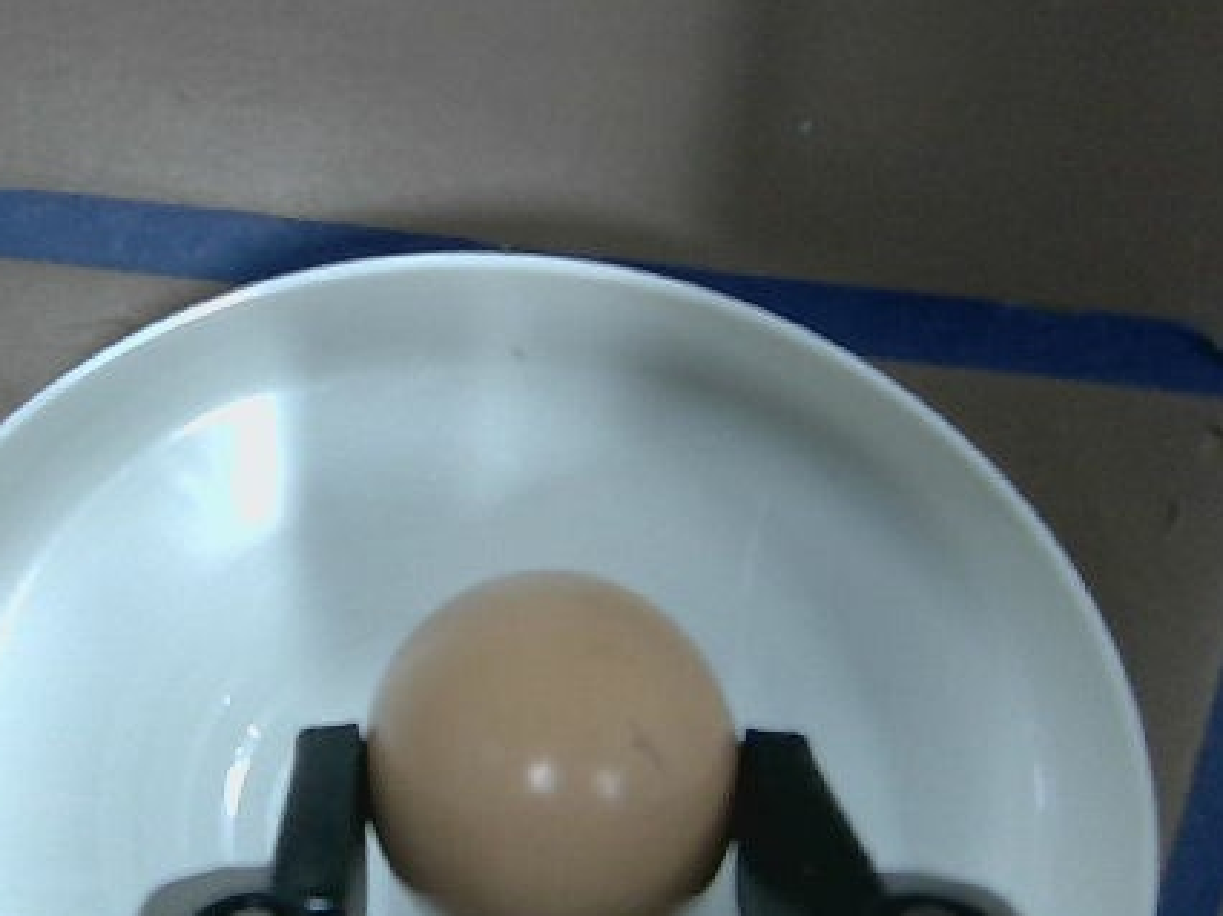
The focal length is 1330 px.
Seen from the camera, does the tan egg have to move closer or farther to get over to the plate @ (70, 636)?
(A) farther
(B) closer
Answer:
(A)
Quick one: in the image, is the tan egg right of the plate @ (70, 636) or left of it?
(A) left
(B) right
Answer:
(B)
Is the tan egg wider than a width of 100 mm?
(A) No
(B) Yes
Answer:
(A)
